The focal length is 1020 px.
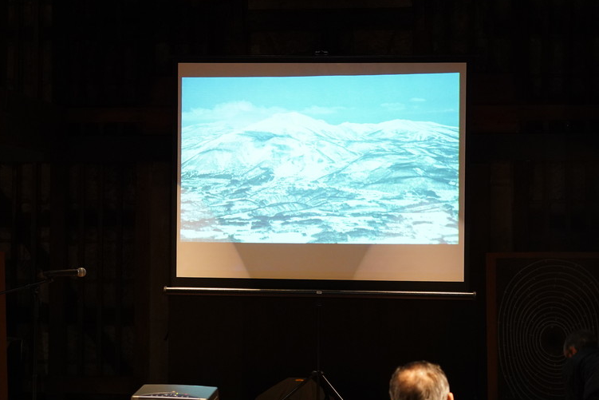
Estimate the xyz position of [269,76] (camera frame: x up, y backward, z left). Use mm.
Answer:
(904, -7489, 217)

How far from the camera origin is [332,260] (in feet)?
24.3

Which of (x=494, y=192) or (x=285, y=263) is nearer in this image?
(x=285, y=263)

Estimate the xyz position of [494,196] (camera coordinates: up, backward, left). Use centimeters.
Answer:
(3, -886, -167)

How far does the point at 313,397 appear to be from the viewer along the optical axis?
312 inches

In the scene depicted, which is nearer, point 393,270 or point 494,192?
point 393,270

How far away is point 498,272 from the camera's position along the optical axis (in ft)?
26.9

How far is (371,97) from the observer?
7.39 metres

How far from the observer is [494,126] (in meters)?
8.63

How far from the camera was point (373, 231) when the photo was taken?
7.37 metres

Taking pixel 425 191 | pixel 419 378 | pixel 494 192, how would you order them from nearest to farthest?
pixel 419 378, pixel 425 191, pixel 494 192

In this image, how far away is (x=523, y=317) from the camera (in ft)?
26.6

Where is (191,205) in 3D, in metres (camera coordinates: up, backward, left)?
(-0.04, -7.50, 0.79)

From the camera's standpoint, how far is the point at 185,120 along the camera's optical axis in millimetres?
7484

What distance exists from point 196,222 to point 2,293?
1.56 m

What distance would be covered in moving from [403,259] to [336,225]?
0.54 metres

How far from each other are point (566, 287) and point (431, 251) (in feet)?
4.74

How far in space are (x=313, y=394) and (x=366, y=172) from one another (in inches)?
72.4

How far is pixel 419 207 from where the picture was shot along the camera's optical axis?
732 cm

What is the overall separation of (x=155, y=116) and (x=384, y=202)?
253 centimetres

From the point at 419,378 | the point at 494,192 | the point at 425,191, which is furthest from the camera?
the point at 494,192

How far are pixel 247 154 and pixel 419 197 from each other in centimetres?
128

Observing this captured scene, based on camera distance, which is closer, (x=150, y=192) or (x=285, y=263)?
(x=285, y=263)
